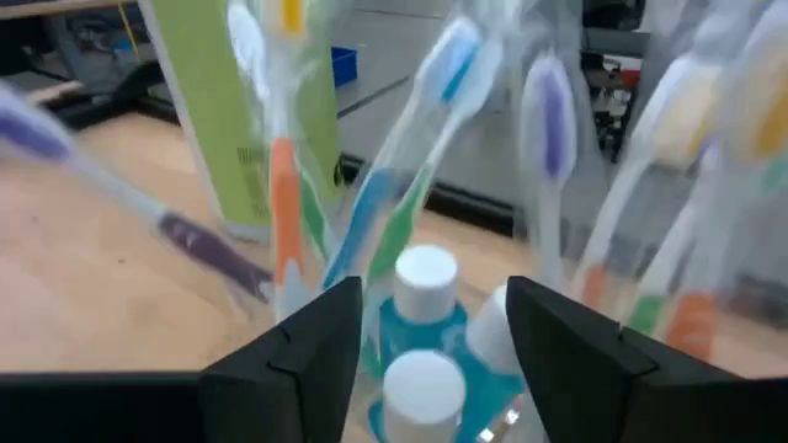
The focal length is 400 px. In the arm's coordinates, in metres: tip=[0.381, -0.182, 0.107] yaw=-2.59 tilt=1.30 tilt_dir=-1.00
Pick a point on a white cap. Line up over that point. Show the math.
White cap: pixel (422, 379)
Spot straight below the gripper: (433, 350)
Error right in the picture ~ -0.004 m
Error up in the picture ~ -0.010 m
Picture right, in the arm's axes = (cos(yaw), sin(yaw)) = (cos(-2.59), sin(-2.59)) = (-0.852, -0.524)
Picture up, in the arm's axes = (-sin(yaw), cos(yaw)) = (0.524, -0.852)
Move = error right * picture right + error up * picture up = -0.004 * (-0.852, -0.524) + (-0.010) * (0.524, -0.852) = (-0.002, 0.011) m
New position = tip + move = (0.381, -0.182) + (-0.002, 0.011) = (0.379, -0.171) m
Distance to move = sqrt((-0.002)**2 + 0.011**2) = 0.011 m
Already lined up (within 0.02 m)? 0.011 < 0.02, so yes
